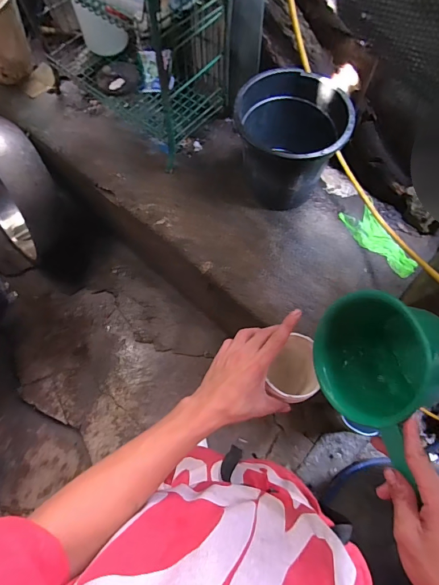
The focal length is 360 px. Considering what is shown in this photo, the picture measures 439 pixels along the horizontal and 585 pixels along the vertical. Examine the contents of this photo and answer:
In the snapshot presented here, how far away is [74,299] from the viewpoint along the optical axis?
1550mm

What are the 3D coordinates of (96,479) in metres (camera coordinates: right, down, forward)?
(-0.123, 0.188, 0.359)

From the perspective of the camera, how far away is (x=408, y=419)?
0.365 m

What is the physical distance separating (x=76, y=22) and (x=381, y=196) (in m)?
1.176

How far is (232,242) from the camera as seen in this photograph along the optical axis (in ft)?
3.509

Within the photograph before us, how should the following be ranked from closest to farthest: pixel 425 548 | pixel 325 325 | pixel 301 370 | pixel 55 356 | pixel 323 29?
1. pixel 425 548
2. pixel 325 325
3. pixel 301 370
4. pixel 323 29
5. pixel 55 356

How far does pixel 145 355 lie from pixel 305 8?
1.246 meters

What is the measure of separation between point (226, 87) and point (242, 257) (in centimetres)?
56.7

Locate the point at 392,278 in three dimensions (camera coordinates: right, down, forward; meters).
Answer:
(0.494, -0.041, 1.022)

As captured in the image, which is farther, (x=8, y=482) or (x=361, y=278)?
(x=8, y=482)

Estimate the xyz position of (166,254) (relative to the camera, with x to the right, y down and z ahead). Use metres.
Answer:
(-0.226, -0.163, 1.519)

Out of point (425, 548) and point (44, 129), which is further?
point (44, 129)

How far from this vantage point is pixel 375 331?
0.501 m

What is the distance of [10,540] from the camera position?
0.281 metres

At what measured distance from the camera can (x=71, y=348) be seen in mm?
1474

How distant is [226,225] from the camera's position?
1.093 metres

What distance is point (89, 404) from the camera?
1.402m

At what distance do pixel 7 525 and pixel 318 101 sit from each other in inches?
42.96

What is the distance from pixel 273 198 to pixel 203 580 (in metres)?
0.937

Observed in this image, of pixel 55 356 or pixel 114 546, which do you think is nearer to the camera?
pixel 114 546

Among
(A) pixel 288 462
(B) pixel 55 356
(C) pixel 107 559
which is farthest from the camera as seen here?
(B) pixel 55 356

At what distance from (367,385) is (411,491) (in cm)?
14.6

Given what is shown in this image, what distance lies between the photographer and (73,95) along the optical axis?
4.309 feet
